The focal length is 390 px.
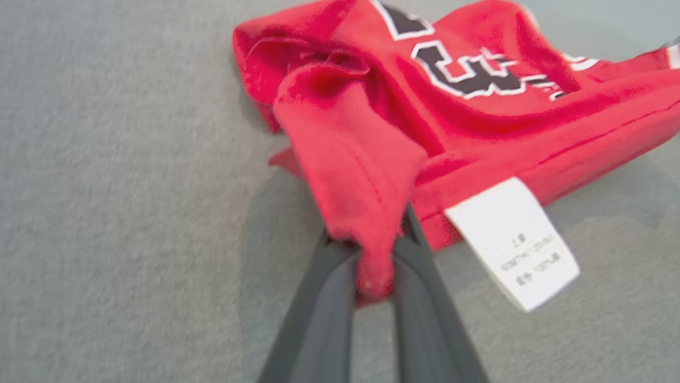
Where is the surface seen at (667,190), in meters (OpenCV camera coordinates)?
(0.308, 0.000, 0.340)

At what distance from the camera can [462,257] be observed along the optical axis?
0.745 ft

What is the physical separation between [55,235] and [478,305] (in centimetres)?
21.6

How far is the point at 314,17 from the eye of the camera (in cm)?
22.5

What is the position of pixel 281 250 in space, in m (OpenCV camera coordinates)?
(-0.030, 0.030, 0.200)

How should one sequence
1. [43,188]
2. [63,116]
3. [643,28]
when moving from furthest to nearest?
1. [643,28]
2. [63,116]
3. [43,188]

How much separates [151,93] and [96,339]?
0.136 meters

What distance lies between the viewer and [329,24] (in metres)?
0.224

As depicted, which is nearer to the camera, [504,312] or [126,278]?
[126,278]

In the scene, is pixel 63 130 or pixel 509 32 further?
pixel 509 32

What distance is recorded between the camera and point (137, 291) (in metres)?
0.173

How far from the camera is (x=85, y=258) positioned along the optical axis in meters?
0.173

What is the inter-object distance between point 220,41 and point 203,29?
1.6cm

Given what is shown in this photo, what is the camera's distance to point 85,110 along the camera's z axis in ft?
0.684

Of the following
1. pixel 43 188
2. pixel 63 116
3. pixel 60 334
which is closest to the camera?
pixel 60 334

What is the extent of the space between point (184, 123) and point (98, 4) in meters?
0.122

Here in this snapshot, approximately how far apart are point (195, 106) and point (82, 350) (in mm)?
137

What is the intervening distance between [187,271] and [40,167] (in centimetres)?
8.9

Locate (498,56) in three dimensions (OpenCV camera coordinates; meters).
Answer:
(0.110, -0.094, 0.254)

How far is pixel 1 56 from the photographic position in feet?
0.700

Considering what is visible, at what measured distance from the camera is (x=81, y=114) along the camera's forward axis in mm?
207

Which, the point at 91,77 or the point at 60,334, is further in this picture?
the point at 91,77

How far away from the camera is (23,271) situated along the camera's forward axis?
6.44 inches
